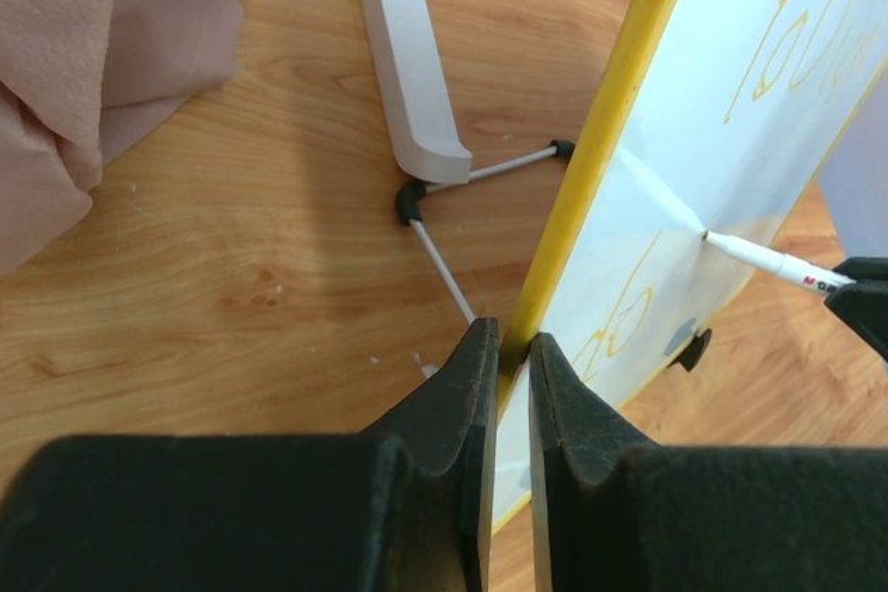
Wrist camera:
Q1. Based on this wrist cam shot, is the white marker at pixel [789, 267] left of where the TCP is now? (yes/no)
A1. no

Q2. Please say distance from gripper finger tip until the pink cloth at pixel [75, 20]. Answer in mm.
A2. approx. 110 millimeters

Q3. How far must the end effector move forward until its tips are level with the white marker at pixel [789, 267] (mm)?
A3. approx. 65 millimeters

